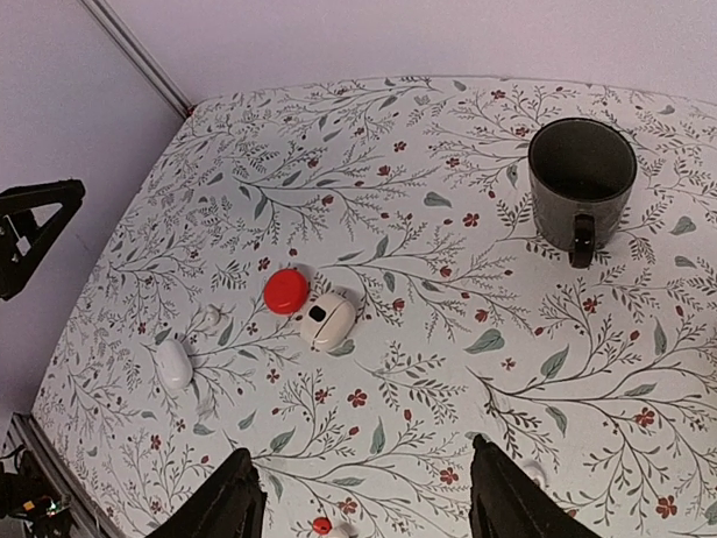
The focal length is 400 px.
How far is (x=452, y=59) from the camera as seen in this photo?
0.469 m

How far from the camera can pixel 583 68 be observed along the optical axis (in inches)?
15.27

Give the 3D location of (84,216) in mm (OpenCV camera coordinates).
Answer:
(-530, -100, 637)

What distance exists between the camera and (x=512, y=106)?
42.8cm

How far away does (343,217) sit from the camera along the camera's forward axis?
0.440m

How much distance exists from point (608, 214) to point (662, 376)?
0.139 metres

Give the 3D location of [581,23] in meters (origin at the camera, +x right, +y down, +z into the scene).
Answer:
(0.251, -0.274, 0.337)

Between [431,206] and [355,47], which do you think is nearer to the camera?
[431,206]

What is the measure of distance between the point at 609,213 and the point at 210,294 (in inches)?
16.93

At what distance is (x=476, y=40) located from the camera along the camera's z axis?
42.5 cm

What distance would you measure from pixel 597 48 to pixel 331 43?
1.200ft

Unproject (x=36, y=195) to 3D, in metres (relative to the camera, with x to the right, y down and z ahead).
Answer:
(-0.214, -0.048, 0.201)

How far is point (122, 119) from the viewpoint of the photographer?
0.664 metres

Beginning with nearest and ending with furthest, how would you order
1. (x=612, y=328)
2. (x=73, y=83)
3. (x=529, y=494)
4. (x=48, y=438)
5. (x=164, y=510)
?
(x=529, y=494) < (x=612, y=328) < (x=164, y=510) < (x=48, y=438) < (x=73, y=83)

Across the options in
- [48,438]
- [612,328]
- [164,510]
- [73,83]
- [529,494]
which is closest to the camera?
[529,494]

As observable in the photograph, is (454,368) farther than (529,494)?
Yes

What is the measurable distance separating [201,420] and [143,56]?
2.295 feet

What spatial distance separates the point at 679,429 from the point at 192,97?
93.9 centimetres

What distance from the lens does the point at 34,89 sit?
48.6cm

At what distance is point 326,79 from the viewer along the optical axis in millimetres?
590

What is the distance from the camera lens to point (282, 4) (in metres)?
0.471

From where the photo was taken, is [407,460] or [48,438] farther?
[48,438]

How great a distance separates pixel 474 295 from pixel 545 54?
31.5 cm
